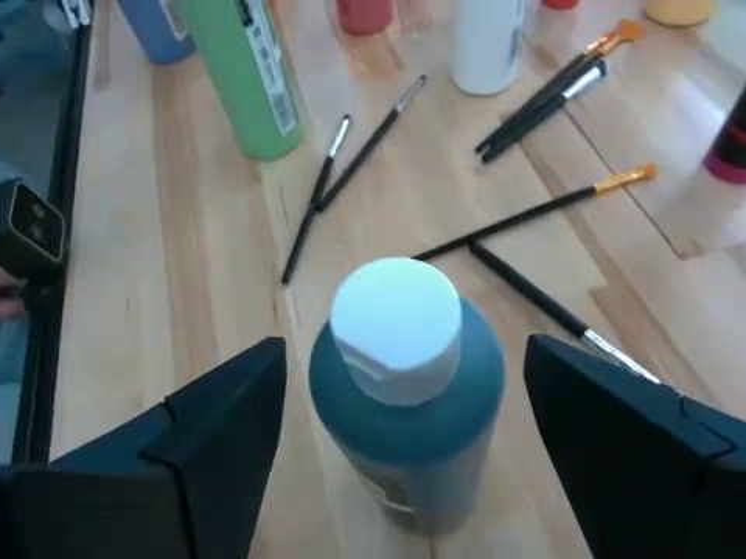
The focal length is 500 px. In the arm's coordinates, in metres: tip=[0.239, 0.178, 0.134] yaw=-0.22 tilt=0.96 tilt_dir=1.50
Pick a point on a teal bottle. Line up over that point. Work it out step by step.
Teal bottle: at (404, 387)
Where the gripper would land: (416, 360)
Gap right in the picture ≈ -0.002 m
Gap up in the picture ≈ -0.009 m
Picture right, in the arm's axes = (cos(yaw), sin(yaw)) = (cos(-0.22), sin(-0.22)) = (0.976, -0.218)
Picture up, in the arm's axes = (-sin(yaw), cos(yaw)) = (0.218, 0.976)
Move = gap right × picture right + gap up × picture up = -0.002 × (0.976, -0.218) + (-0.009) × (0.218, 0.976) = (-0.004, -0.008) m
Target = tip + move = (0.239, 0.178) + (-0.004, -0.008) = (0.235, 0.170) m
Distance to move = √((-0.004)² + (-0.008)²) = 0.009 m
Lined up before the move (within 0.02 m)? 0.009 < 0.02, so yes
